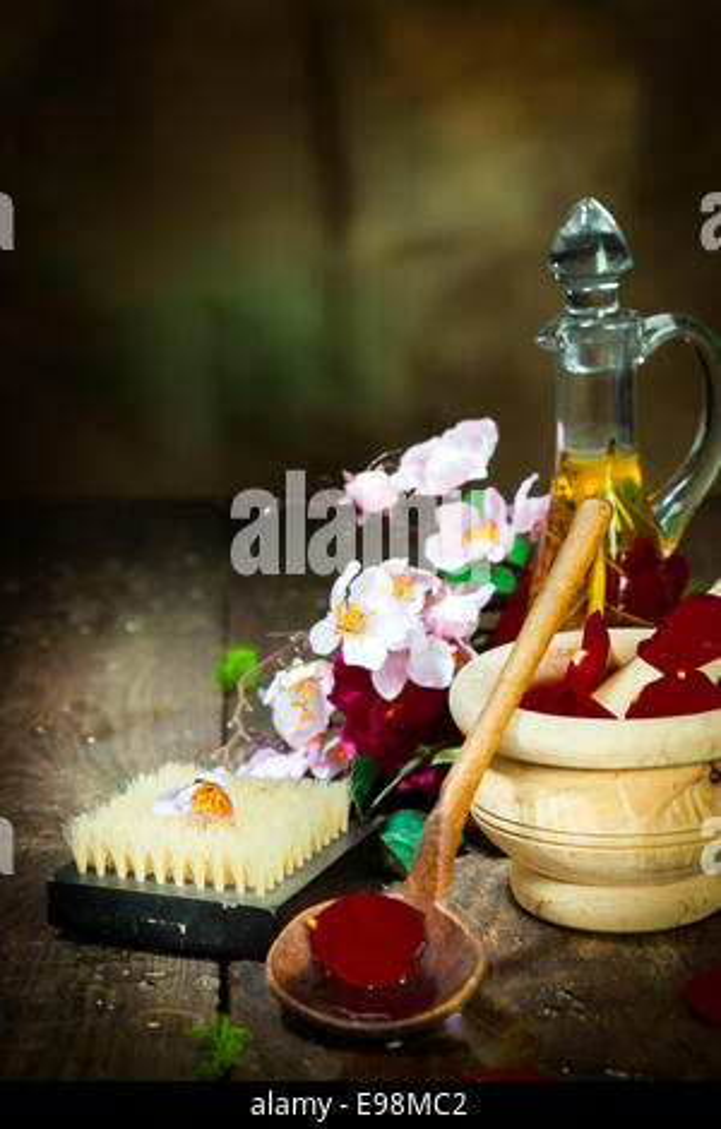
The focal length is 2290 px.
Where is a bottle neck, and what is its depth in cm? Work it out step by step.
Position in the image: (597, 387)
Opposite edges: (594, 457), (597, 320)
Apparent size = √((597 - 594)² + (457 - 320)²) = 137 px
Physical size ≈ 4.6 cm
Distance = focal length · physical size / apparent size = 2290 · 4.6 / 137 = 76.9 cm
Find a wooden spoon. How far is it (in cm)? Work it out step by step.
Position in the image: (450, 820)
Opposite edges: (344, 1031), (604, 503)
Apparent size = √((604 - 344)² + (1031 - 503)²) = 589 px
Physical size ≈ 17.1 cm
Distance = focal length · physical size / apparent size = 2290 · 17.1 / 589 = 66.5 cm
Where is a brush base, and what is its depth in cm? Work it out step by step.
Position in the image: (205, 906)
Opposite edges: (51, 923), (376, 870)
Apparent size = √((376 - 51)² + (923 - 870)²) = 329 px
Physical size ≈ 10.0 cm
Distance = focal length · physical size / apparent size = 2290 · 10.0 / 329 = 69.6 cm
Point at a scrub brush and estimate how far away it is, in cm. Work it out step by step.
Position in the image: (210, 829)
Opposite edges: (66, 837), (347, 817)
Apparent size = √((347 - 66)² + (837 - 817)²) = 282 px
Physical size ≈ 8.8 cm
Distance = focal length · physical size / apparent size = 2290 · 8.8 / 282 = 71.5 cm
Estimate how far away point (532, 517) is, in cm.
80.6
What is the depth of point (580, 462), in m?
0.775
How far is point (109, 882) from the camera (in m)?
0.707
